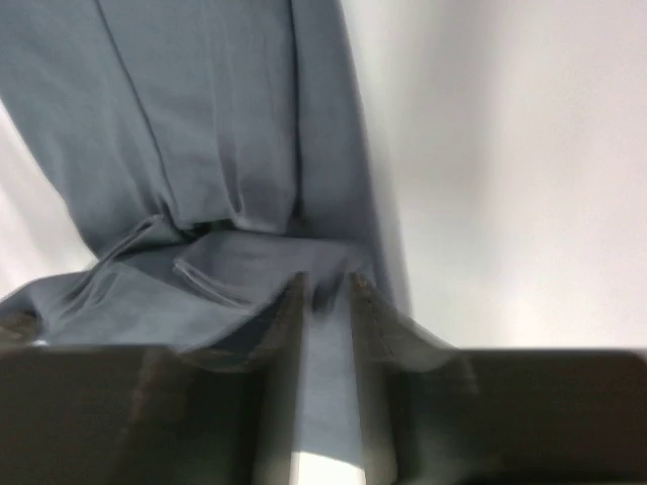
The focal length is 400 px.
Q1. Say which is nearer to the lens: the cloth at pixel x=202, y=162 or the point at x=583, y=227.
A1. point at x=583, y=227

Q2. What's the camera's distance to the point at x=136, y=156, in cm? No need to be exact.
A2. 27

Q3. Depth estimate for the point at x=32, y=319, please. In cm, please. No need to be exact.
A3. 25

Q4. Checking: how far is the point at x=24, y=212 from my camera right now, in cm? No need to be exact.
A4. 37

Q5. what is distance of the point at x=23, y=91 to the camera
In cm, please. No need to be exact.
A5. 28

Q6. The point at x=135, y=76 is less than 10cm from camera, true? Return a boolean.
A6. False

